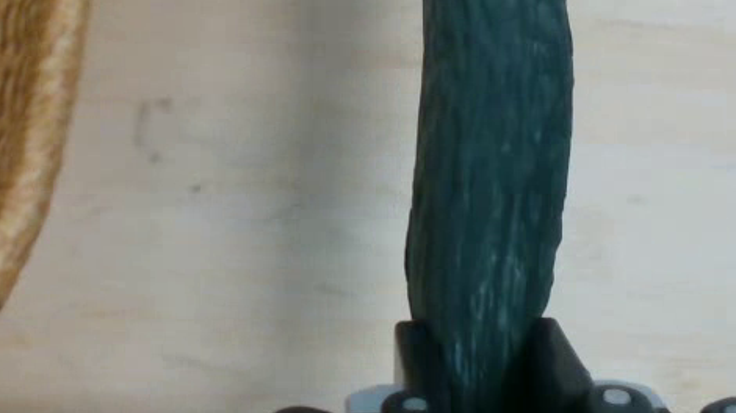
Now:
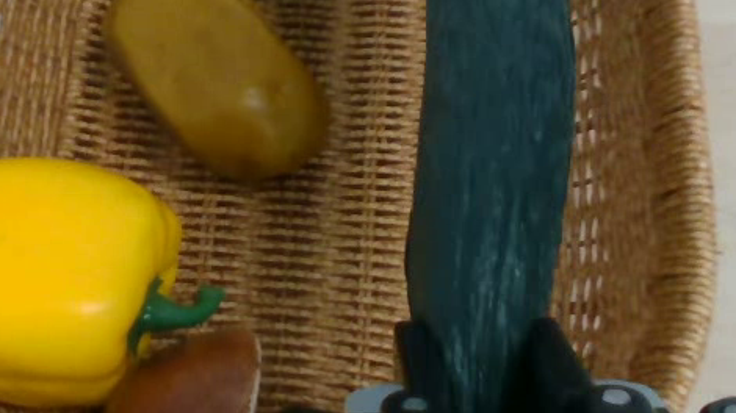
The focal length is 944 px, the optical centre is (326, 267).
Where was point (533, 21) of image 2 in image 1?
moved
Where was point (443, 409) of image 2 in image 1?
on the gripper
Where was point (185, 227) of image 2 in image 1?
out of view
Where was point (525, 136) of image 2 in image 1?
moved
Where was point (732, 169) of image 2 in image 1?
[230, 97]
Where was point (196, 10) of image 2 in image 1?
out of view
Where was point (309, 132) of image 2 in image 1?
out of view
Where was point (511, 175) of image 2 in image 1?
moved
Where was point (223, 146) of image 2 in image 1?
out of view
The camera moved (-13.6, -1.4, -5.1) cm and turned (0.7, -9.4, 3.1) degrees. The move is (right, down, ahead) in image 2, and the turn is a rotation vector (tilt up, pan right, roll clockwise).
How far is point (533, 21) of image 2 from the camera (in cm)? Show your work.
Match in image 1: it moved, so can't triangulate
Estimated depth ≈ 18.5 cm
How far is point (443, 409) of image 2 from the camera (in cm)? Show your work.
Match in image 1: it moves with the camera, so can't triangulate
Estimated depth ≈ 14.2 cm
